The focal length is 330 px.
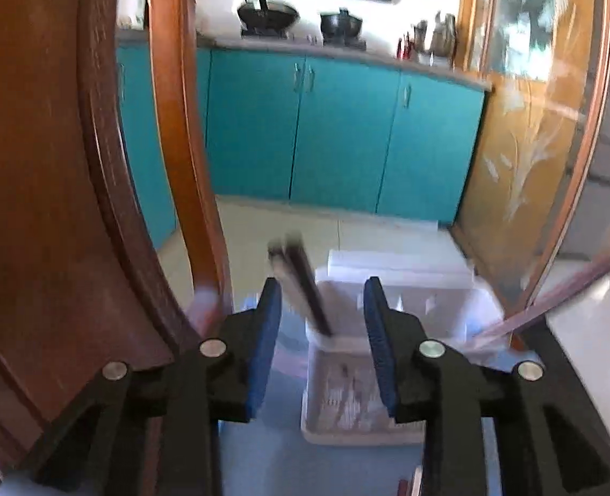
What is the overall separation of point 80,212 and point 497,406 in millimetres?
159

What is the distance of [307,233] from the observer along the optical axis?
145.0 centimetres

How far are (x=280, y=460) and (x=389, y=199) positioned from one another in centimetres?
141.7

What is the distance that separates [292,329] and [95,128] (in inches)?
11.66

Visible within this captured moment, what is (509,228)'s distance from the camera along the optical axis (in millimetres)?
1082

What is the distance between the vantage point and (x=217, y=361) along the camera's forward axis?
0.252ft

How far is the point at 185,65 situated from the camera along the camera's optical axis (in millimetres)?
201

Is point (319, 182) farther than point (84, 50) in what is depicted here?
Yes

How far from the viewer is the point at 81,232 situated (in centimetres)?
11.7

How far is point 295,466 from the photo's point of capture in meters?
0.243

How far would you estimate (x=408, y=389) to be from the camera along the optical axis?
0.228 ft

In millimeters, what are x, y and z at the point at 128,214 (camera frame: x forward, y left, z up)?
(147, 88, 14)

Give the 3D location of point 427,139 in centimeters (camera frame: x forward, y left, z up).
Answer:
(135.9, -55.3, 48.0)

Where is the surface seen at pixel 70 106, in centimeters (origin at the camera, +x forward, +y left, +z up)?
(10.0, 9.7, 5.3)

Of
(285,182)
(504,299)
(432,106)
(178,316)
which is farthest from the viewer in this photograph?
(285,182)

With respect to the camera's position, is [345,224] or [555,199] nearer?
[555,199]

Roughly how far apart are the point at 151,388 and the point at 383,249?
1.390 meters

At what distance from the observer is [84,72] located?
0.102m

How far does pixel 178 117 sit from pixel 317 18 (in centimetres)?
172.2

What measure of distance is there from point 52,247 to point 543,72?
1.337m

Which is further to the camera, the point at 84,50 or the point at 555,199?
the point at 555,199

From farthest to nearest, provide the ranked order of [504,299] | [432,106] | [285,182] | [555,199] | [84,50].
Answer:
[285,182]
[432,106]
[504,299]
[555,199]
[84,50]

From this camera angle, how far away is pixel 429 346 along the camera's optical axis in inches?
3.04
